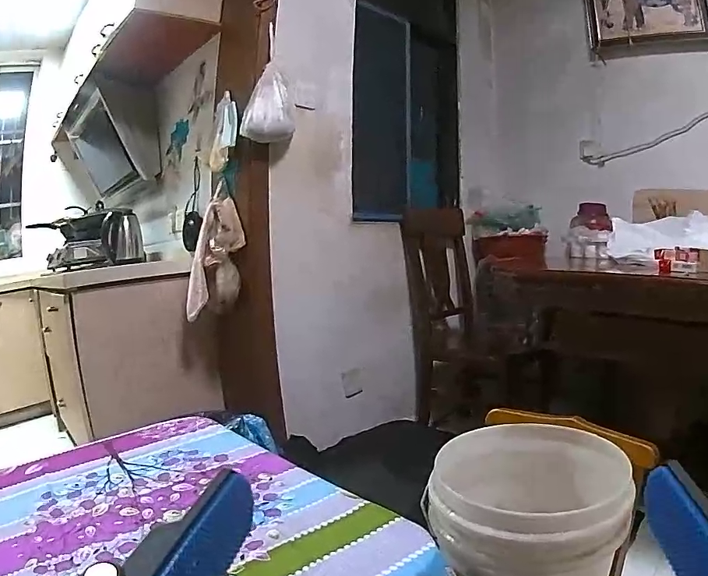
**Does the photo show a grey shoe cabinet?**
No

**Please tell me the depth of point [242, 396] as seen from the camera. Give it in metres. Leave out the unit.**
1.55

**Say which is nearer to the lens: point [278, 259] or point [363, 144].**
point [278, 259]

